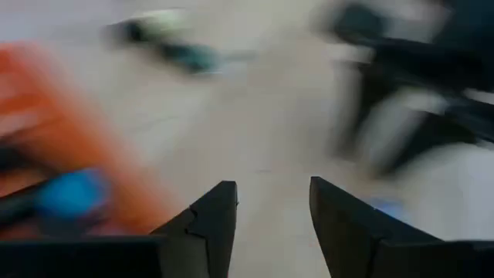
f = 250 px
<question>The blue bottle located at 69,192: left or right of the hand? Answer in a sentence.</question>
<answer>From the hand's current position, the blue bottle located at 69,192 is to the left.</answer>
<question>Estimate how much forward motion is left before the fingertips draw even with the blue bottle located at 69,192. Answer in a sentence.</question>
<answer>In the gripper's forward direction, the gap from the tips to the blue bottle located at 69,192 measures 2.4cm.</answer>
